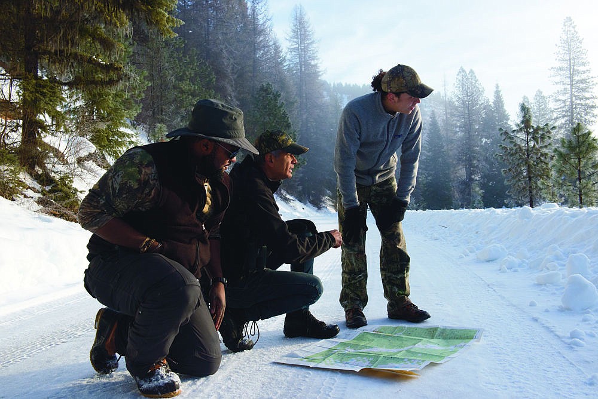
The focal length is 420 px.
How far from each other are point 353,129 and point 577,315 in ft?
7.04

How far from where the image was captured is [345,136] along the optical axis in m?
3.42

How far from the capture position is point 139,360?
6.52 ft

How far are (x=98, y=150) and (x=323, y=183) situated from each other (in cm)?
3206

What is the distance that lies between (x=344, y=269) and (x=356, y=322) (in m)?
0.52

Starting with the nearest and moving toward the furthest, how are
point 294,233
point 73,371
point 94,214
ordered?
point 94,214, point 73,371, point 294,233

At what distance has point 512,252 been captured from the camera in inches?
235

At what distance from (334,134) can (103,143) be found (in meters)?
40.7

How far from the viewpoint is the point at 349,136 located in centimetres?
342

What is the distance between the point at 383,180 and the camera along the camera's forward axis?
3.71 meters

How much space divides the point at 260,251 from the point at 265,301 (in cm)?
36

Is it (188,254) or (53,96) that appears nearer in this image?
(188,254)

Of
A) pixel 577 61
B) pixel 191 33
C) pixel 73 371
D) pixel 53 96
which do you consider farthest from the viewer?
pixel 577 61

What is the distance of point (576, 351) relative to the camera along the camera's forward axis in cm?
239

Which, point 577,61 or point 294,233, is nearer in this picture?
point 294,233

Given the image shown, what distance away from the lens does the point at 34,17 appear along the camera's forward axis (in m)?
9.13

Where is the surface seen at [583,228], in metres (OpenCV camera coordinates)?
(3.57, 0.36, 5.22)

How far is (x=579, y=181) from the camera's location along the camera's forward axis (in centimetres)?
2008

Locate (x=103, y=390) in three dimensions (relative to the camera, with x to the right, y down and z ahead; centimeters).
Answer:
(-99, 97, 211)

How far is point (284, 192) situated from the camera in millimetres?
35688

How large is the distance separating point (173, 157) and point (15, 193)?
8.23m

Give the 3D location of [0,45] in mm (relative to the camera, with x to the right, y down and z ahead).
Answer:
(-6547, -3395, 9164)

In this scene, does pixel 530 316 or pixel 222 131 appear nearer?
pixel 222 131
